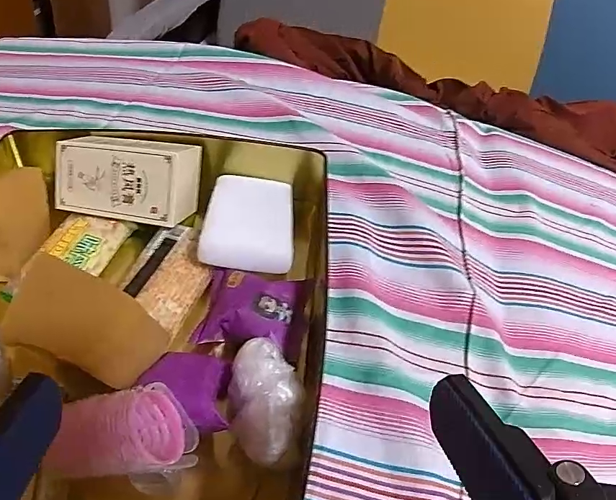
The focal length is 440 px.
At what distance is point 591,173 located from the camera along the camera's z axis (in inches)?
18.02

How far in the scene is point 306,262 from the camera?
299mm

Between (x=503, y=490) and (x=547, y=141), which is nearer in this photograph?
(x=503, y=490)

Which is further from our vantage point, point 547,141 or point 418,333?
point 547,141

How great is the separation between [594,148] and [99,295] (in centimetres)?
61.3

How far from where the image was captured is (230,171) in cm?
32.9

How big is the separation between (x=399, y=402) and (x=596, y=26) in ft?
3.312

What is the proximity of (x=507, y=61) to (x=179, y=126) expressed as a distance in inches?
31.71

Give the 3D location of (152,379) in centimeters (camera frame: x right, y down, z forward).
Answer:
(-7.3, 6.3, 19.8)

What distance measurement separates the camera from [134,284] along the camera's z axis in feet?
0.824

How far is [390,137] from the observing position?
1.379 feet

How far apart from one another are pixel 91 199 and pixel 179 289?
0.315 ft

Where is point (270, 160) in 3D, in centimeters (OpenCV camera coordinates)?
(-2.7, -6.6, 32.2)

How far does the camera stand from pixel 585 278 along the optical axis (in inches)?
13.13

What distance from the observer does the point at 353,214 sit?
0.339 meters

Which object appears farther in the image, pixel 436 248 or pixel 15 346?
pixel 436 248

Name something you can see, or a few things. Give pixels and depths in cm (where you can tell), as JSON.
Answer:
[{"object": "striped tablecloth", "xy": [572, 304], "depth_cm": 31.1}, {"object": "gold tin", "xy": [316, 246]}, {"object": "white block", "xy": [248, 225], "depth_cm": 27.8}, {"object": "pink ribbed roll", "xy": [122, 434], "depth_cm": 15.1}, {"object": "cream printed box", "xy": [125, 181], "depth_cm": 27.4}]

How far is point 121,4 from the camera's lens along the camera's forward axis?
3.989ft
